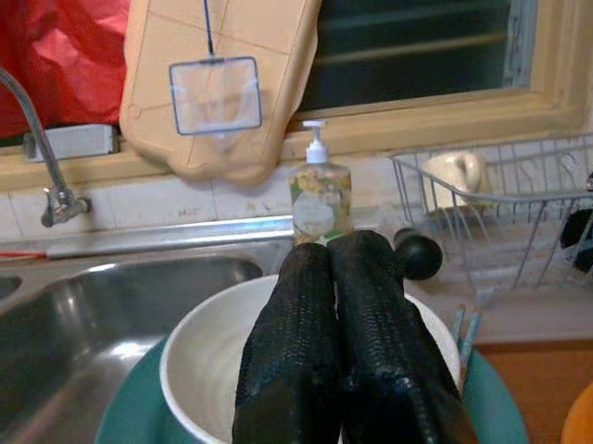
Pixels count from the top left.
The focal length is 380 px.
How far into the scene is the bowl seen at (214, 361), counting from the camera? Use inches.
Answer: 9.6
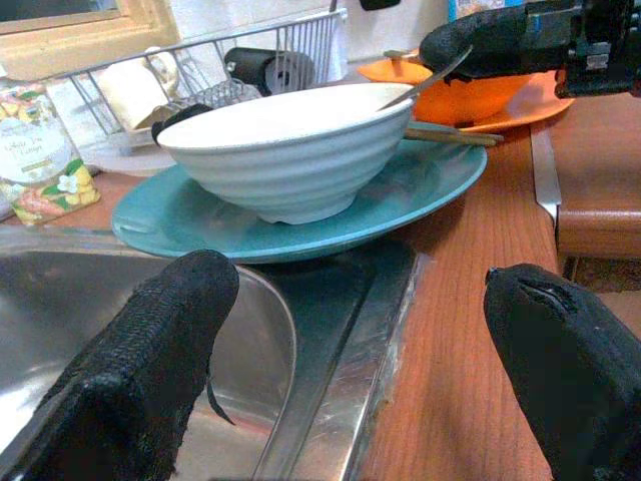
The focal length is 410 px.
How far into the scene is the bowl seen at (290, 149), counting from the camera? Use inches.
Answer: 7.3
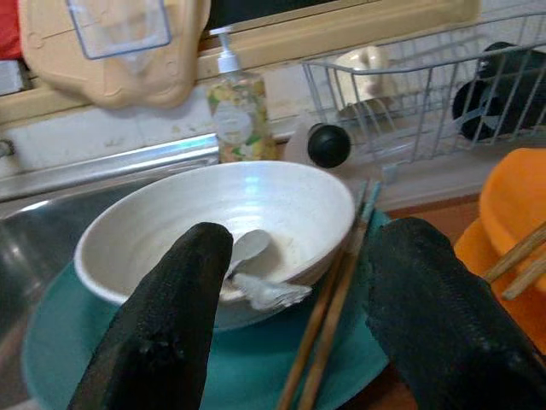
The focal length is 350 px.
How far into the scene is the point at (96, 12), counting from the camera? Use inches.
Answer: 18.8
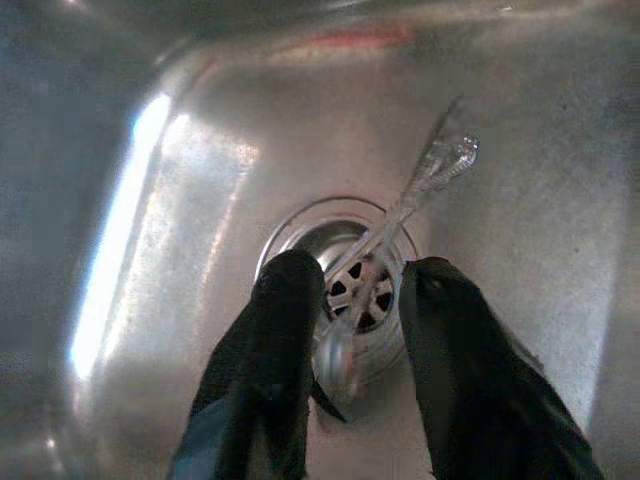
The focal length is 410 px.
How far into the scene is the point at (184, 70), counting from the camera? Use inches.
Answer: 11.3
